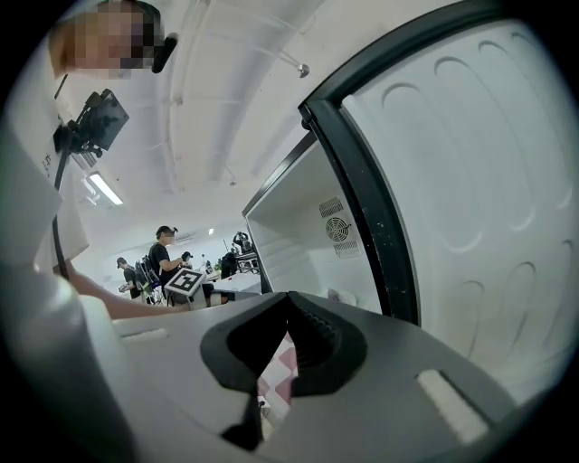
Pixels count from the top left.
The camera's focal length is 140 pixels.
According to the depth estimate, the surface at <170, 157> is 7 ft from the camera.
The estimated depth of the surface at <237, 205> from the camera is 15 ft.
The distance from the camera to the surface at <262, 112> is 8 ft.
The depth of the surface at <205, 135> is 8 ft.
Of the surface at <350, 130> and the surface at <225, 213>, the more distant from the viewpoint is the surface at <225, 213>.
